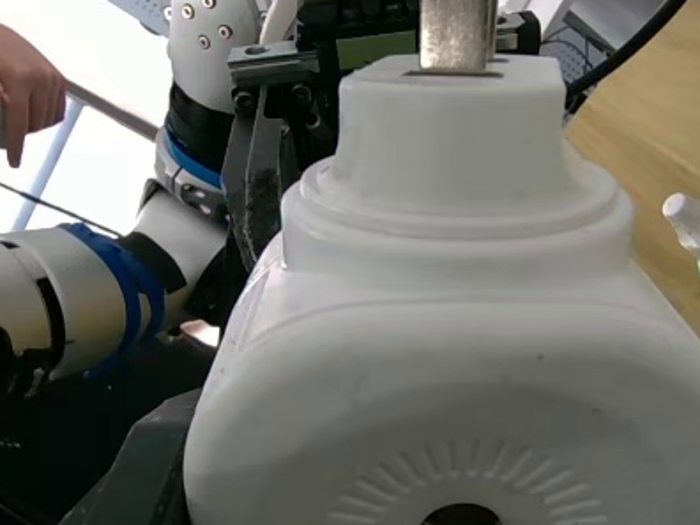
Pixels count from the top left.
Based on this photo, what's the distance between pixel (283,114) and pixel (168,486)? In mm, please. 118 millimeters
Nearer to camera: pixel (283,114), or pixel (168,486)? Pixel (168,486)
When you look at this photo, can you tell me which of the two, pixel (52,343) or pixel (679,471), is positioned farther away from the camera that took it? Pixel (52,343)
